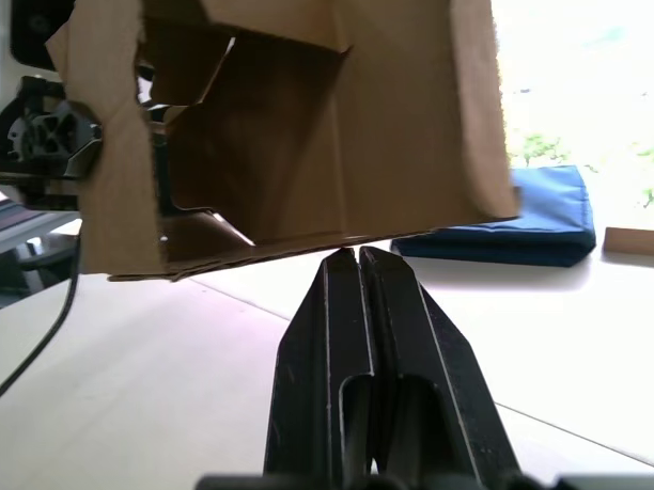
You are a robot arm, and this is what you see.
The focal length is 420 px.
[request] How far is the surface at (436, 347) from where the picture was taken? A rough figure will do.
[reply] Around 0.07 meters.
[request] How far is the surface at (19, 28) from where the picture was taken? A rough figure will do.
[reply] Around 0.17 meters.
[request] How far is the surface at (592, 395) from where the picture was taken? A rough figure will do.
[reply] Around 0.28 meters.
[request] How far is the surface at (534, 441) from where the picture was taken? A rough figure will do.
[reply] Around 0.26 meters.
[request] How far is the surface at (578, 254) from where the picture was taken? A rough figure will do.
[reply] Around 0.41 meters.
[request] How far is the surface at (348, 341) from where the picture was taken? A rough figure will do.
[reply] Around 0.07 meters.
